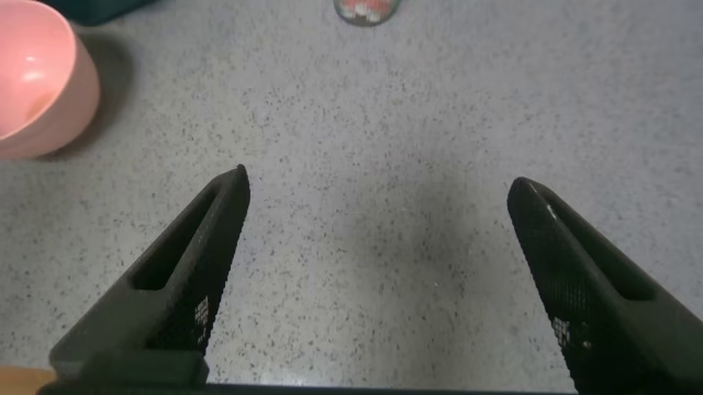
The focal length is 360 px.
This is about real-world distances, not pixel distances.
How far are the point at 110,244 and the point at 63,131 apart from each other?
0.10m

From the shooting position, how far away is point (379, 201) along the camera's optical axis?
32.2cm

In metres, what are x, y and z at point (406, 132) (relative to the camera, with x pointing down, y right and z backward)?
(-0.067, 0.056, -0.343)

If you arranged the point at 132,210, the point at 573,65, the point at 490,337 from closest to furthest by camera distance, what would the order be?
1. the point at 490,337
2. the point at 132,210
3. the point at 573,65

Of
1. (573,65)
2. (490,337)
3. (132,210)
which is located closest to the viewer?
(490,337)

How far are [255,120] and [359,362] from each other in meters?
0.24

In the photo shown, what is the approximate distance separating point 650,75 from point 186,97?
0.47 meters

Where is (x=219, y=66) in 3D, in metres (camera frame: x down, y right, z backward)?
(-0.142, -0.136, -0.373)

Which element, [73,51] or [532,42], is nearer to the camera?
[73,51]

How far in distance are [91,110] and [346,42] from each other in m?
0.26

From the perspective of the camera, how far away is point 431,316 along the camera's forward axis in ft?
0.95

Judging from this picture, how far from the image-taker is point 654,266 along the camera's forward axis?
29.8 centimetres

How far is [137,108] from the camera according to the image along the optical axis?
0.36 m

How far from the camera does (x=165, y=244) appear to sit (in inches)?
3.41

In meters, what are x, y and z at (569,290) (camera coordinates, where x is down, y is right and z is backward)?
(0.022, 0.055, -0.088)

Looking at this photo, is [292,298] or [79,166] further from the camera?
[79,166]

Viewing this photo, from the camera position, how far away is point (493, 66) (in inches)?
14.35

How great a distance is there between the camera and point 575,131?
1.113 ft

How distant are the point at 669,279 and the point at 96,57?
1.937 feet

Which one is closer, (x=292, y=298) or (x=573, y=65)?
(x=292, y=298)

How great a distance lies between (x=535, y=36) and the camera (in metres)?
0.38

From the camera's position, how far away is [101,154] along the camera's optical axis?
1.126 ft

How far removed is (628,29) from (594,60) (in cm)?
6.0
